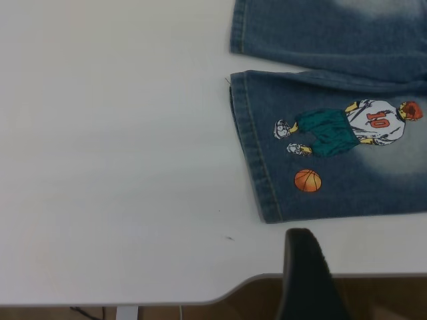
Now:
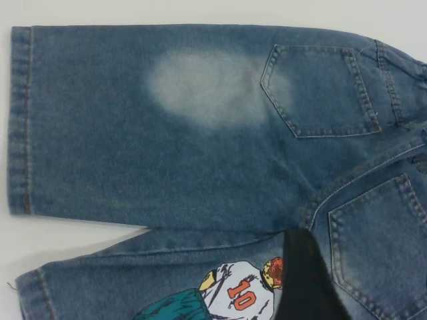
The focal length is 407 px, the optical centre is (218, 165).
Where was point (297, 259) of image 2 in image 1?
on the gripper
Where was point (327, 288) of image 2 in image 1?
on the gripper
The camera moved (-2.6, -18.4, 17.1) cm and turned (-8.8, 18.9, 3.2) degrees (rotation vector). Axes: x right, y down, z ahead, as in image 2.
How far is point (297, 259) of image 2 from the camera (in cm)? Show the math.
In image 1: it moves with the camera, so can't triangulate
Depth by eye ≈ 10.5 cm
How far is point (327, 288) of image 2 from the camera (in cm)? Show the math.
In image 1: it moves with the camera, so can't triangulate
Depth by eye ≈ 9.2 cm
